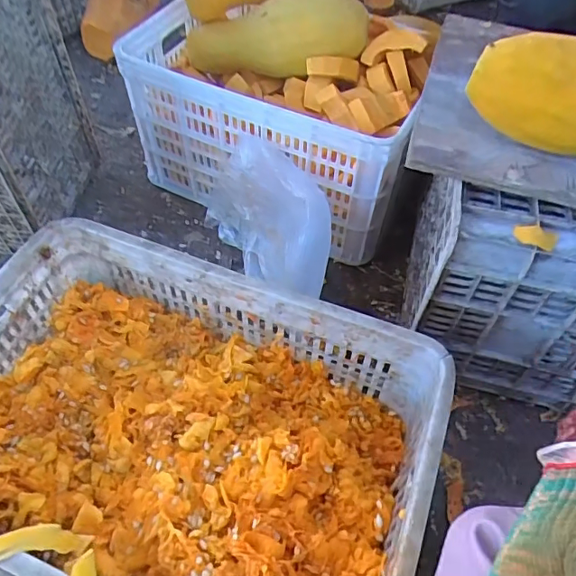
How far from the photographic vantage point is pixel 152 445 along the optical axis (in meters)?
0.565

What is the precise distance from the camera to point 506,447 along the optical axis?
2.537 ft

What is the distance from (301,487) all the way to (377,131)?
0.579m

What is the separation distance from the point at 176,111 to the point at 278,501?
2.192 ft

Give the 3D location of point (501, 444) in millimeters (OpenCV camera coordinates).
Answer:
(323, 237, 777)

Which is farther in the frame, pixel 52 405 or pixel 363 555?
pixel 52 405

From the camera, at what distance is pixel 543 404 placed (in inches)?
31.44

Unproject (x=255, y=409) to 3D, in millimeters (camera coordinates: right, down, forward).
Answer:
(-38, 145, 615)

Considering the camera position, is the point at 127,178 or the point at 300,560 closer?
the point at 300,560

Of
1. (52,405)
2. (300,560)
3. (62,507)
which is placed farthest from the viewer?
(52,405)

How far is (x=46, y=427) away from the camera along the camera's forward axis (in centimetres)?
58.8

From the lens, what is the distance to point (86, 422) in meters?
0.603

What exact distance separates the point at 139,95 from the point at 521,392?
2.656ft

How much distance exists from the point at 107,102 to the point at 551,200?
1047 millimetres

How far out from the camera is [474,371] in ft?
2.531

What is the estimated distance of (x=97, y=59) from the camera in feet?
4.363

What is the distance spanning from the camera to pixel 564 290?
0.597 meters

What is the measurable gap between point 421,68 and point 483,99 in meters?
0.428

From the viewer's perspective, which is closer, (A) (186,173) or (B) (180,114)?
(B) (180,114)

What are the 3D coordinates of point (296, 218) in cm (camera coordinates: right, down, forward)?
(1.4, -11.6, 85.1)

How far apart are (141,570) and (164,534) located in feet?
0.203

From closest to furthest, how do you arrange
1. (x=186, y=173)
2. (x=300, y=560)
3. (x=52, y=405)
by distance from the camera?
(x=300, y=560)
(x=52, y=405)
(x=186, y=173)

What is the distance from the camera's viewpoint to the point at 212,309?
2.197 feet
